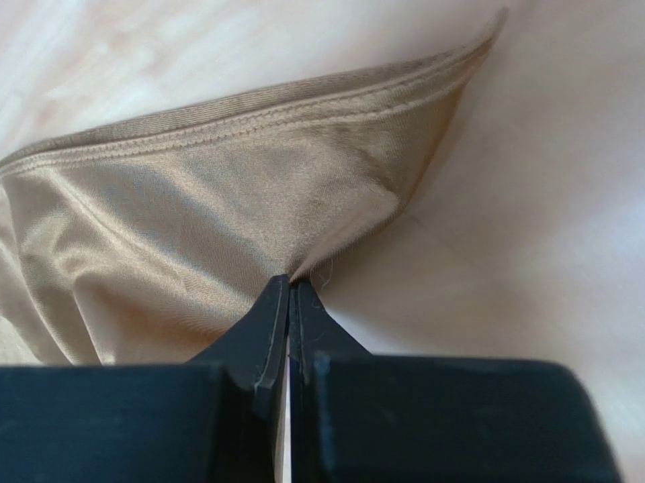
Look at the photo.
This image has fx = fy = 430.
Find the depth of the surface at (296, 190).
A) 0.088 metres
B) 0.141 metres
B

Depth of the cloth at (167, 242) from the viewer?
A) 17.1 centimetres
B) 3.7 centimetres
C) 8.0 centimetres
A

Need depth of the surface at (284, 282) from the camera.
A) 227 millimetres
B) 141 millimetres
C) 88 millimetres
B

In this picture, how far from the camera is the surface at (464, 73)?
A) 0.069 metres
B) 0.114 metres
B

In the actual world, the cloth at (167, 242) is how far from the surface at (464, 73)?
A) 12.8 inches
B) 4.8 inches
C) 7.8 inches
B

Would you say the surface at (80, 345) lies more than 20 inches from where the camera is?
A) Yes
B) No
B

